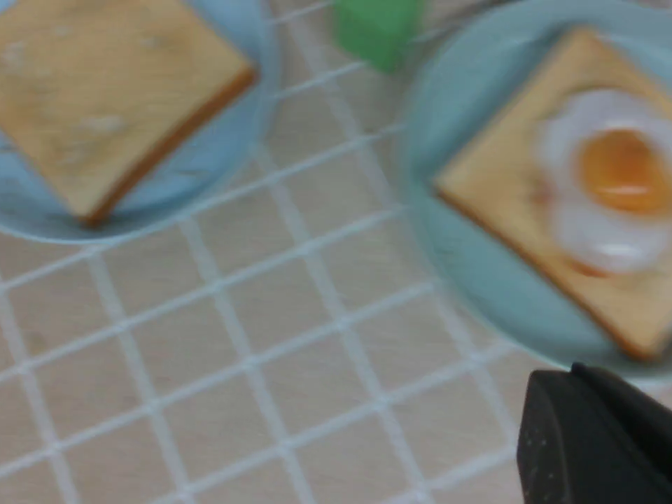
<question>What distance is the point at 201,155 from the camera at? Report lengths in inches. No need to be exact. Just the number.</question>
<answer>12</answer>
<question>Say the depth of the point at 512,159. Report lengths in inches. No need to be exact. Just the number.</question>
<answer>11</answer>
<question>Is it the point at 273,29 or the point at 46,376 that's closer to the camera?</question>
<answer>point at 46,376</answer>
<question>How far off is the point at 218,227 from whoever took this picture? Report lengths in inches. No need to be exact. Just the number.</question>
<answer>12</answer>
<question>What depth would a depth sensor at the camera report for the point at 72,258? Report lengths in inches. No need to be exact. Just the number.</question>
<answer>12</answer>
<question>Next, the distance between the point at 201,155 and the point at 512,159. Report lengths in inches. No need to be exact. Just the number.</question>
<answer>6</answer>
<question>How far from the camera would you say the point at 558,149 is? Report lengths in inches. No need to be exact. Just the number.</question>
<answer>11</answer>
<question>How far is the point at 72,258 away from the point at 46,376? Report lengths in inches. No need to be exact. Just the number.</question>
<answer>2</answer>
